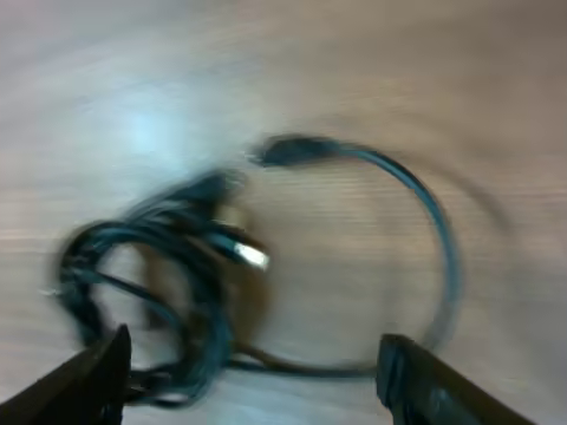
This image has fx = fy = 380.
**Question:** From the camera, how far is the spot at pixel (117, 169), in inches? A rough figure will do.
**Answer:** 10 in.

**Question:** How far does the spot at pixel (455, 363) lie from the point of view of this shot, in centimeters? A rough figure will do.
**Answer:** 19 cm.

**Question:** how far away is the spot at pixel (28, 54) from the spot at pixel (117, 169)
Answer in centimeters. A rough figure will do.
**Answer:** 13 cm.

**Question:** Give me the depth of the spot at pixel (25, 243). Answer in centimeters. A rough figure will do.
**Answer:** 29 cm.

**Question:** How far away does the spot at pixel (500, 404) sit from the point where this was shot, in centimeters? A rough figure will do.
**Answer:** 6 cm.

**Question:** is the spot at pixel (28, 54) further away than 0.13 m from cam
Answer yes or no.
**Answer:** Yes.

